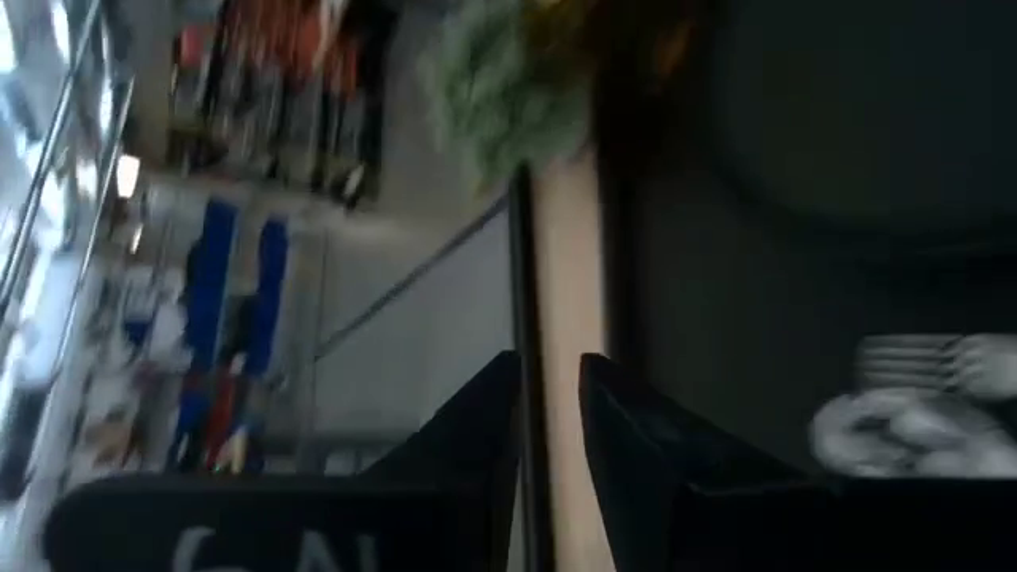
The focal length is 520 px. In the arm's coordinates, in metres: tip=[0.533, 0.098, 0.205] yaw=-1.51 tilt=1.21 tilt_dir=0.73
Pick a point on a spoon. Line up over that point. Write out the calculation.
Spoon: pixel (882, 437)
Where the gripper would land: (970, 456)
Error right in the image ≈ -0.025 m
Error up in the image ≈ 0.011 m
Image right, in the arm's axes = (cos(yaw), sin(yaw)) = (cos(-1.51), sin(-1.51)) = (0.061, -0.998)
Image up, in the arm's axes = (-sin(yaw), cos(yaw)) = (0.998, 0.061)
Move = error right × image right + error up × image up = -0.025 × (0.061, -0.998) + 0.011 × (0.998, 0.061) = (0.009, 0.026) m
Target = tip + move = (0.533, 0.098) + (0.009, 0.026) = (0.542, 0.124) m
Length of the move = √(0.009² + 0.026²) = 0.028 m
Already lined up (within 0.02 m)? 0.028 ≥ 0.02, so no
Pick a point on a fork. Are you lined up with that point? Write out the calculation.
Fork: pixel (938, 364)
Where the gripper would land: (970, 456)
Error right in the image ≈ -0.001 m
Error up in the image ≈ 0.039 m
Image right, in the arm's axes = (cos(yaw), sin(yaw)) = (cos(-1.51), sin(-1.51)) = (0.061, -0.998)
Image up, in the arm's axes = (-sin(yaw), cos(yaw)) = (0.998, 0.061)
Move = error right × image right + error up × image up = -0.001 × (0.061, -0.998) + 0.039 × (0.998, 0.061) = (0.039, 0.003) m
Target = tip + move = (0.533, 0.098) + (0.039, 0.003) = (0.572, 0.101) m
Length of the move = √(0.039² + 0.003²) = 0.039 m
Lined up (within 0.02 m)? 0.039 ≥ 0.02, so no
